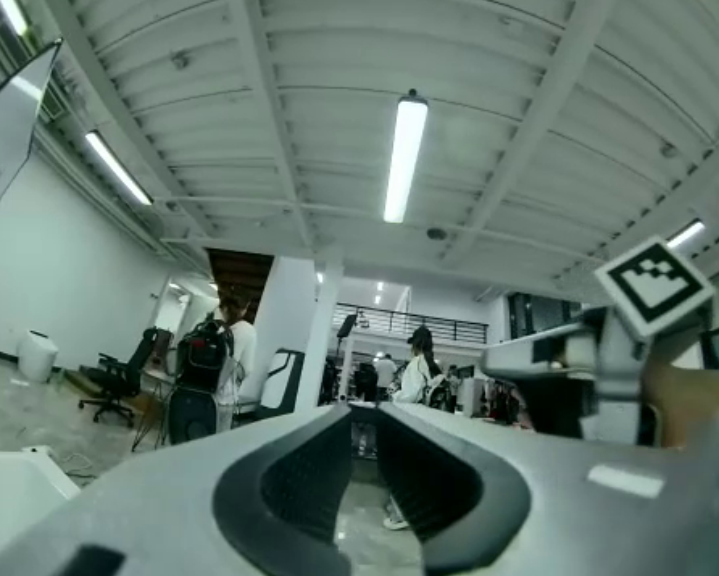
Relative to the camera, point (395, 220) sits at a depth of two hundred twenty-six centimetres.
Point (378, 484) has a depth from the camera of two hundred seventeen centimetres.
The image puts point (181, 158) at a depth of two hundred eighteen centimetres.
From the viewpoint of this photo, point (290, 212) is two hundred ninety centimetres away.
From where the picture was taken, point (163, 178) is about two hundred twenty-seven centimetres away.
